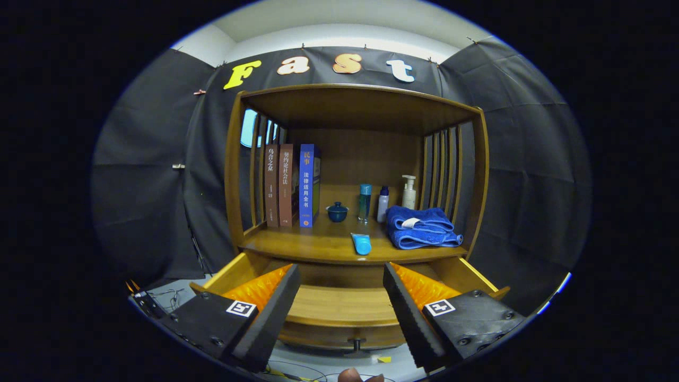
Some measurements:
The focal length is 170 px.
What's the depth of the blue tube @ (362, 244) in this frame?

35.3 cm.

Judge whether the folded blue towel @ (420, 227) lies more than 20 cm away from the camera. (yes/no)

Yes.

In terms of depth, which comes first from the camera: the wooden drawer @ (345, 304) or the small lidded cup @ (337, 211)?

The wooden drawer.

Range to the point at (212, 122)?

82.7 cm.

Would you say the countertop @ (318, 241) is behind the point at (366, 164), depth-wise, from the camera's view? (yes/no)

No.

Camera-to-point at (362, 222) range?

57.7 cm.

Depth estimate for the point at (388, 242), please.

41.0 cm.

Please tell me the depth of the point at (241, 253) as seen from the camera.

31.2 cm.

